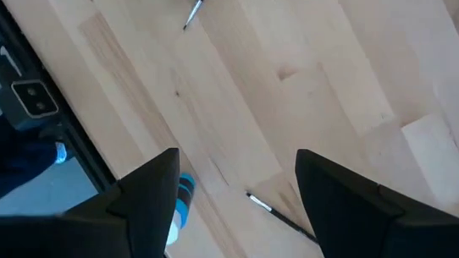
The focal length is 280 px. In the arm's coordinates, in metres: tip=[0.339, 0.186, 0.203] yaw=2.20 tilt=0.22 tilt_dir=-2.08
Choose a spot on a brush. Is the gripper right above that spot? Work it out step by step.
Brush: pixel (284, 216)
Going straight down, the gripper lands at: (241, 101)
Error right in the picture ≈ 0.056 m
Error up in the picture ≈ -0.142 m
Picture right, in the arm's axes = (cos(yaw), sin(yaw)) = (cos(2.20), sin(2.20)) = (-0.589, 0.808)
Picture up, in the arm's axes = (-sin(yaw), cos(yaw)) = (-0.808, -0.589)
Move = error right * picture right + error up * picture up = 0.056 * (-0.589, 0.808) + (-0.142) * (-0.808, -0.589) = (0.082, 0.129) m
New position = tip + move = (0.339, 0.186) + (0.082, 0.129) = (0.421, 0.315) m
Length of the move = sqrt(0.082^2 + 0.129^2) = 0.153 m
Lined up (within 0.02 m)? 0.153 >= 0.02, so no
